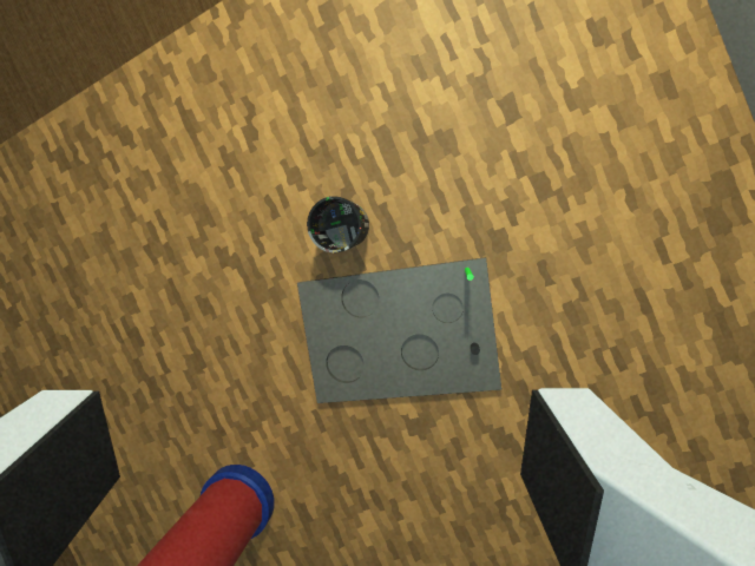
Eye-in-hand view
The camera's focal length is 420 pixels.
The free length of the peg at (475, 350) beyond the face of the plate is 0.5 in.
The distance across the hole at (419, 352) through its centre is 1.6 in.
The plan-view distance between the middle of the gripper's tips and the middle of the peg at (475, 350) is 4.0 in.
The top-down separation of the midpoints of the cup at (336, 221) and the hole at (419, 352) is 6.2 in.
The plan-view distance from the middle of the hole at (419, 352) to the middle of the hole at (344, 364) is 3.3 in.
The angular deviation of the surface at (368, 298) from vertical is 90°.
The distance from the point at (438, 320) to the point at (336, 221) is 5.9 in.
